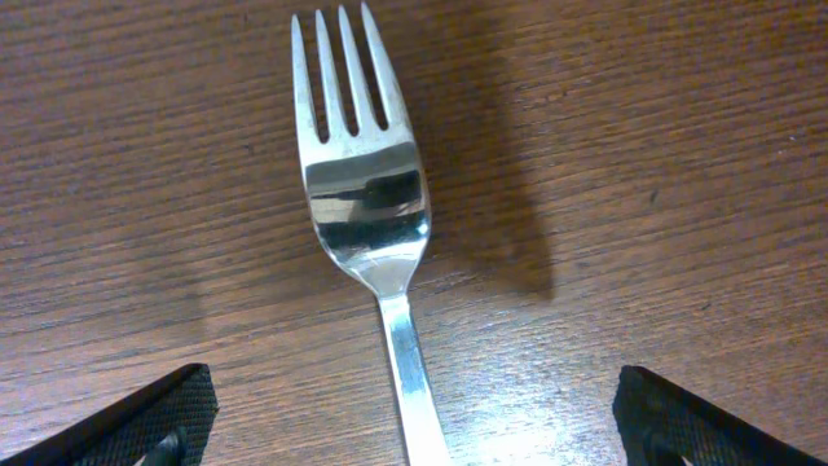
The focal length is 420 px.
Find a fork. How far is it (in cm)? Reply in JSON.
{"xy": [364, 175], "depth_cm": 9.0}
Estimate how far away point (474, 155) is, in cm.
10.8
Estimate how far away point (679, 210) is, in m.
0.115
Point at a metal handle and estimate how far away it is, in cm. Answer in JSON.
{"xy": [418, 425], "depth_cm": 11.4}
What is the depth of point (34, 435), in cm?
11.1
